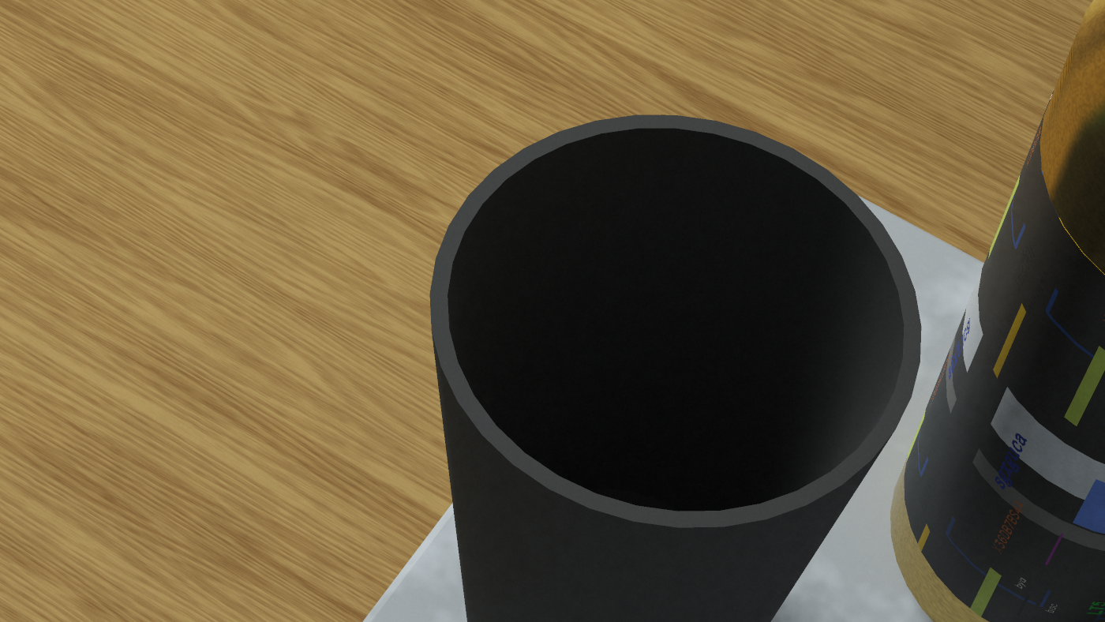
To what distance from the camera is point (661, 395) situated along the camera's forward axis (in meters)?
0.505

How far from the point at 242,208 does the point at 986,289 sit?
1.059m

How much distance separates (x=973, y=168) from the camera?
1550 millimetres

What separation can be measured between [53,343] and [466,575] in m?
0.978

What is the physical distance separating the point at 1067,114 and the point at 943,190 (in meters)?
1.137

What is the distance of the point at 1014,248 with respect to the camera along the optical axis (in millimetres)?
443

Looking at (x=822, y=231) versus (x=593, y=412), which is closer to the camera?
(x=822, y=231)

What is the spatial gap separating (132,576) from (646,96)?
44.7 cm

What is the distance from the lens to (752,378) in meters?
0.488

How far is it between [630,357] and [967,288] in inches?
4.32

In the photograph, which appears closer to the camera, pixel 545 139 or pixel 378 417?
pixel 545 139

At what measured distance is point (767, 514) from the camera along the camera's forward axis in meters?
0.406

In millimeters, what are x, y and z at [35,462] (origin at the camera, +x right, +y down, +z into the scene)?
(-283, 83, 1380)

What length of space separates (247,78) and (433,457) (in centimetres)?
28.8

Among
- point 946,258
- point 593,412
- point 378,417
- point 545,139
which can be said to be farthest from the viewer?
point 378,417

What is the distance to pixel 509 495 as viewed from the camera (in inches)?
16.49

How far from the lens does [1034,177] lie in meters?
0.432

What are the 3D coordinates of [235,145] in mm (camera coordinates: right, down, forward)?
(-190, -99, 1511)

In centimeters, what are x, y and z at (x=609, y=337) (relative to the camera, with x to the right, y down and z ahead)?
(1.1, 0.5, 49.2)

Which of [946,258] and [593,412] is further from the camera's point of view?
[946,258]

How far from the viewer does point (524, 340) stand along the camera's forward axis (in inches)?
18.87

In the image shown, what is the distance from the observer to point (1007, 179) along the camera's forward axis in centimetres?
154.7

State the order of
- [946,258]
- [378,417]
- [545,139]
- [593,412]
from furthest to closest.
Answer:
[378,417] → [946,258] → [593,412] → [545,139]
